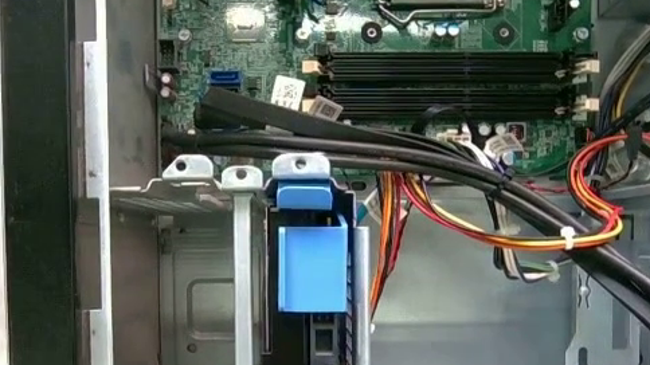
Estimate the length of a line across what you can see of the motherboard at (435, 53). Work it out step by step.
True span ≈ 24.1 cm
Edge pixels: (159, 53), (588, 53)
Span in pixels = 588 − 159 = 429 px
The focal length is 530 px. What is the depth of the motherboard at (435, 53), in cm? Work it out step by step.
Distance = focal length × true span ÷ span in pixels = 530 × 24.1 ÷ 429 = 29.8 cm
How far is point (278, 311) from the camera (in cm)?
16.6
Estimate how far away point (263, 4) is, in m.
0.298
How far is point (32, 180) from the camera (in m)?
0.144
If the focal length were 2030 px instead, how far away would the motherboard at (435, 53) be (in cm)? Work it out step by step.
Distance = focal length × true span ÷ span in pixels = 2030 × 24.1 ÷ 429 = 114.0 cm
